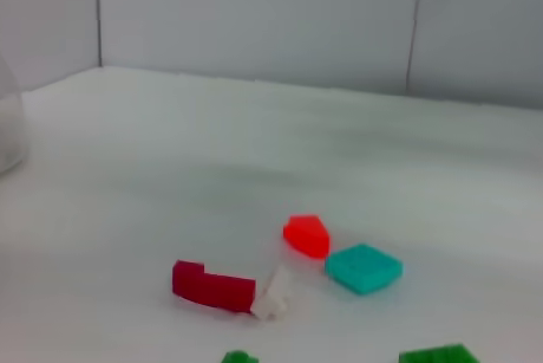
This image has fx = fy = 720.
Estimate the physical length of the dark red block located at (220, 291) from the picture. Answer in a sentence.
Along its longest axis, the dark red block located at (220, 291) measures 0.048 m.
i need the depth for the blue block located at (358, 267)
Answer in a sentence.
The camera depth at the blue block located at (358, 267) is 0.403 m.
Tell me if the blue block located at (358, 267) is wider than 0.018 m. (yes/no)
yes
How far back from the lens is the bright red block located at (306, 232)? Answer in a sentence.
Relative to the camera, the bright red block located at (306, 232) sits at a depth of 0.443 m.
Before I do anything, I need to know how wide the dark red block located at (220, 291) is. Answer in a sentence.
Measured across, the dark red block located at (220, 291) comes to 0.017 m.
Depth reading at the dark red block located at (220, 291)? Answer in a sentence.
The dark red block located at (220, 291) sits 0.380 m from the camera.
